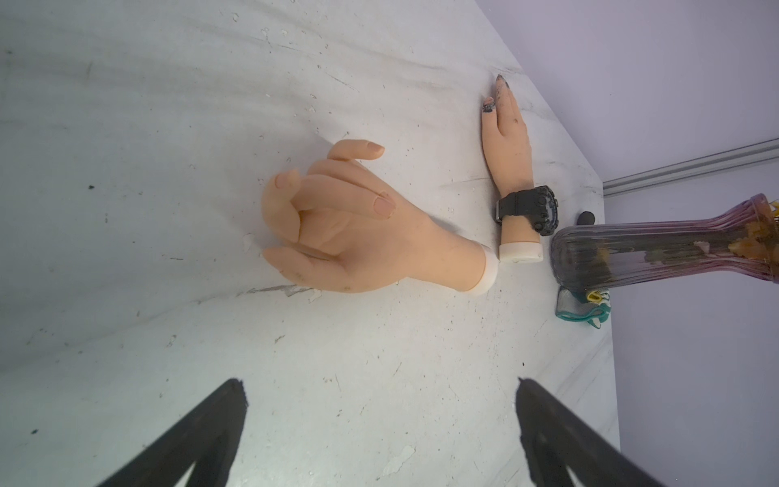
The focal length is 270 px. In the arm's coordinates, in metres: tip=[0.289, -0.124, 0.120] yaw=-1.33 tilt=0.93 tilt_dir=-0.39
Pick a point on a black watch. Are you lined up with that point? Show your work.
Black watch: at (534, 203)
Spot straight below the gripper: (281, 356)
Gap right in the picture: about 0.253 m
Gap up in the picture: about 0.136 m
Picture right, in the arm's axes = (cos(yaw), sin(yaw)) = (cos(-1.33), sin(-1.33)) = (0.238, -0.971)
Picture up, in the arm's axes = (-sin(yaw), cos(yaw)) = (0.971, 0.238)
Move = gap right * picture right + gap up * picture up = 0.253 * (0.238, -0.971) + 0.136 * (0.971, 0.238) = (0.192, -0.213) m
New position = tip + move = (0.289, -0.124) + (0.192, -0.213) = (0.481, -0.337) m
Distance to move = sqrt(0.192^2 + (-0.213)^2) = 0.287 m
Lined up (within 0.02 m)? 0.287 >= 0.02, so no
